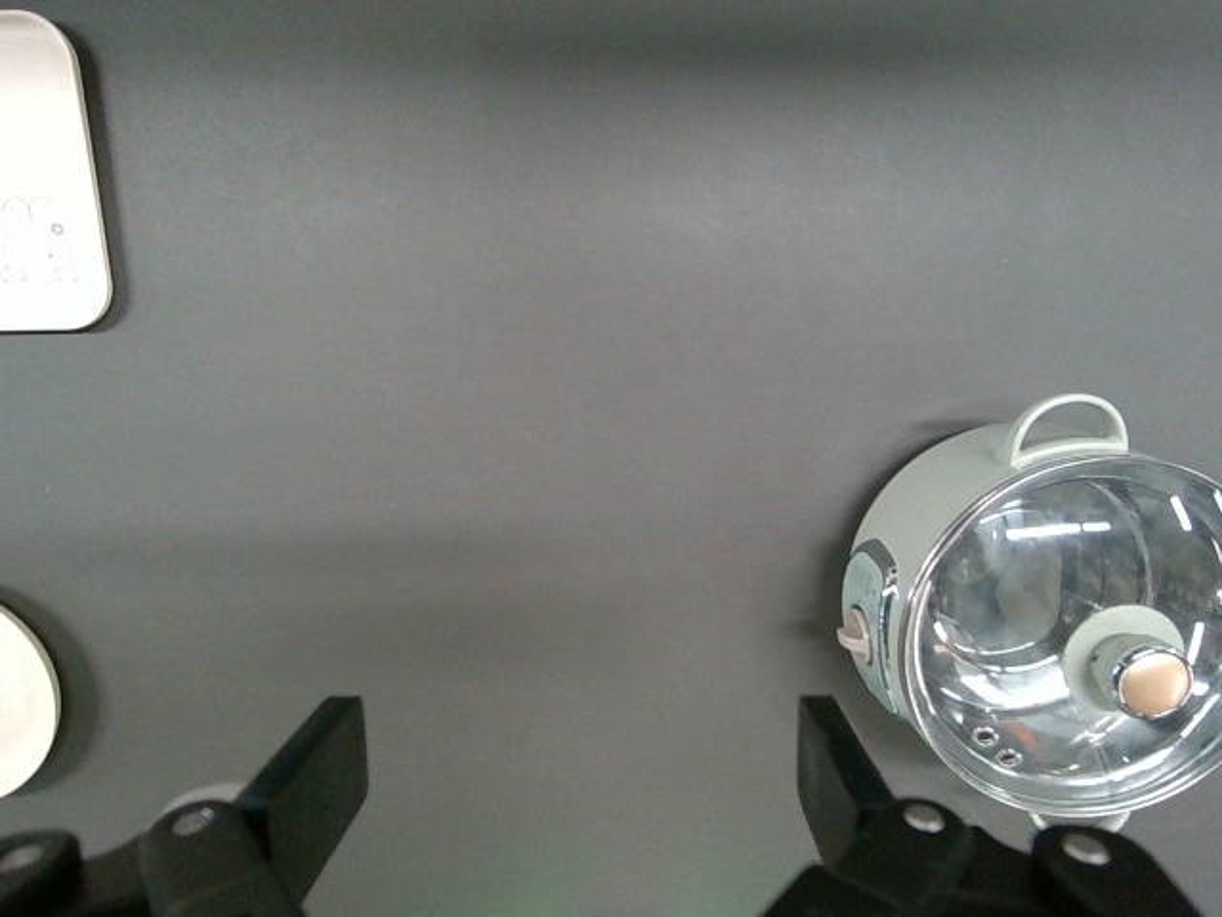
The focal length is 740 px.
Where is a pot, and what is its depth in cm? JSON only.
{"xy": [1041, 610], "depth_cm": 54.1}
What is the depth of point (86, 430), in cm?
58.0
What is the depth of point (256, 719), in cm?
62.4
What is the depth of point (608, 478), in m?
0.58
